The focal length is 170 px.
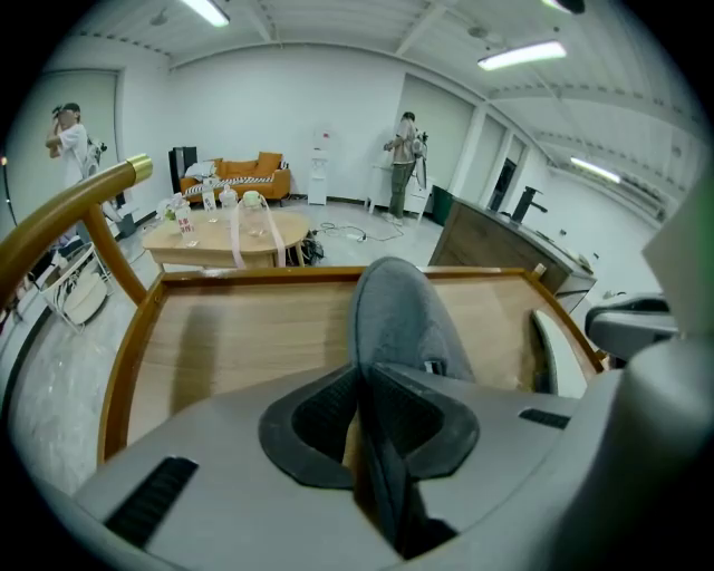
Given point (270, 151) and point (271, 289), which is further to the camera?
point (270, 151)

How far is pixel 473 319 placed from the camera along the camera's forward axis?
188mm

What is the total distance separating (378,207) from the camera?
9.431ft

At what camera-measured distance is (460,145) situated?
2.481m

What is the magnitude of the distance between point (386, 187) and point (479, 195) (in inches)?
98.41

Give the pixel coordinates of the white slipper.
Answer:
(543, 350)

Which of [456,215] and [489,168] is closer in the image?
[456,215]

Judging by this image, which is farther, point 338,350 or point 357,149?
point 357,149

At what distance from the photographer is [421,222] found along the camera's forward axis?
2.778 m

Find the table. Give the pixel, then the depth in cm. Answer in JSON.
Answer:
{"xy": [222, 334], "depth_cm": 11.8}

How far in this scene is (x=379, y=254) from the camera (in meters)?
1.643

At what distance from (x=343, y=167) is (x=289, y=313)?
3.069 m

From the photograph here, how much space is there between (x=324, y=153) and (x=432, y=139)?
1.997 metres

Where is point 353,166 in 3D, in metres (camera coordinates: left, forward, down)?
(0.140, 2.519, -1.950)

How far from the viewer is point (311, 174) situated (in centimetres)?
227.2

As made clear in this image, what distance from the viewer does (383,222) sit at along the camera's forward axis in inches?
94.46

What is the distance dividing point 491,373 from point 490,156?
4.587 m

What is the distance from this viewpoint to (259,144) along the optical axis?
2.000 m

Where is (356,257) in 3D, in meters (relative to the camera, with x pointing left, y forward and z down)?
(0.045, 1.533, -0.231)

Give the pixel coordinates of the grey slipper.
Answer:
(401, 312)
